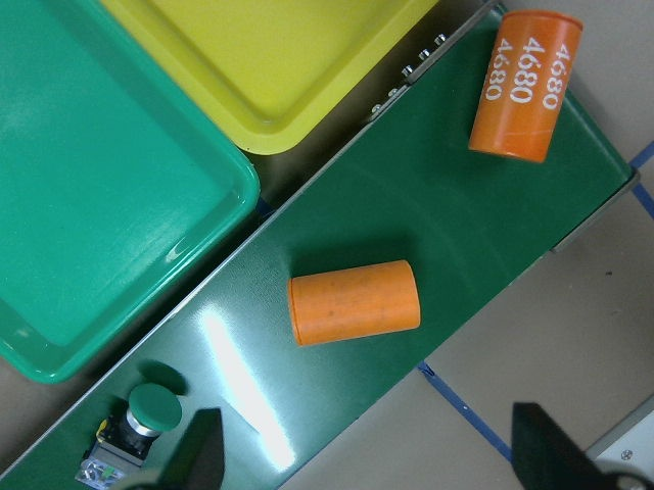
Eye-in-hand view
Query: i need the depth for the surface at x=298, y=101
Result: around 0.360m
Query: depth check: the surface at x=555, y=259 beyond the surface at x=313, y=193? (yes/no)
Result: yes
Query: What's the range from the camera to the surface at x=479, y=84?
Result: around 0.306m
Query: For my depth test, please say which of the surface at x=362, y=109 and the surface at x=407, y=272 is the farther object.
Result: the surface at x=362, y=109
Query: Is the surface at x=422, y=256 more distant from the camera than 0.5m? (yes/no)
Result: no
